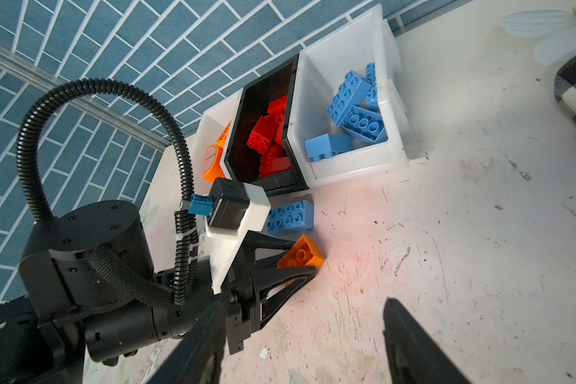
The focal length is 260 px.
**Is it wrong to say the blue bricks near 356,110 isn't to the right of the red bricks near 264,138?**
Yes

**If the gripper moved a little to the left in this view, would it get closer to the blue bricks near 356,110?**
No

